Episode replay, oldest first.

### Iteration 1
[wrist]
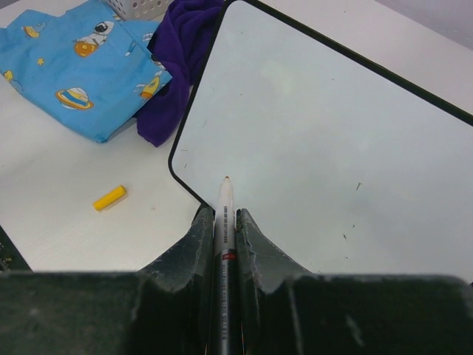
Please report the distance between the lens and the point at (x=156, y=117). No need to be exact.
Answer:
Approx. 42 cm.
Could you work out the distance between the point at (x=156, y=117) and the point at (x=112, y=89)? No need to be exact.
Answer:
Approx. 9 cm.
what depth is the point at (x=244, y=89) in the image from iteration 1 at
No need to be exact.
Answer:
Approx. 30 cm.
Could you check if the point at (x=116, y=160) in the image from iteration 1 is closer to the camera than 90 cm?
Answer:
Yes.

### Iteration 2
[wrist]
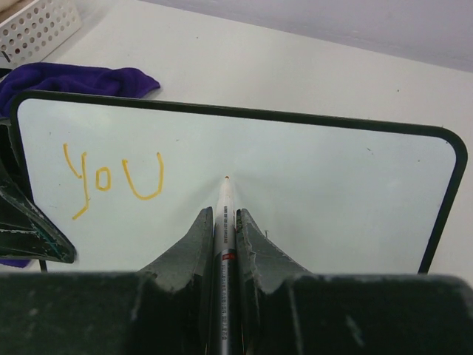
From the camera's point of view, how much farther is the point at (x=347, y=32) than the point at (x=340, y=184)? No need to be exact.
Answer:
Approx. 34 cm.
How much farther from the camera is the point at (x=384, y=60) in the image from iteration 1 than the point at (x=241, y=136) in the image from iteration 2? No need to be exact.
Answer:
33 cm.
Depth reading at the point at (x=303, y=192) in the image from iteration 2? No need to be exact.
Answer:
Approx. 20 cm.
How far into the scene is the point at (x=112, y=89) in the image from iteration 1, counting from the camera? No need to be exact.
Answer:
Approx. 44 cm.
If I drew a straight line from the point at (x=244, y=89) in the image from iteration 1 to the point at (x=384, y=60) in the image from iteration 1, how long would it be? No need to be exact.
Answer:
Approx. 34 cm.
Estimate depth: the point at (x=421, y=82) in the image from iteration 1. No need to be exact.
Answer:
Approx. 50 cm.
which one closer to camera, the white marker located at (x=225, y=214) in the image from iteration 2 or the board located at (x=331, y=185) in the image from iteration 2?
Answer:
The white marker.
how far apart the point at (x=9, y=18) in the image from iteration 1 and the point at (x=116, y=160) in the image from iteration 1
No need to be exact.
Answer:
Approx. 37 cm.
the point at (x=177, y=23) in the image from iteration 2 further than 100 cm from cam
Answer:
No.
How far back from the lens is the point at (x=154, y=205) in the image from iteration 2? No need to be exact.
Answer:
Approx. 22 cm.
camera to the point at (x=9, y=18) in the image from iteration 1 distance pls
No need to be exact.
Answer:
Approx. 54 cm.
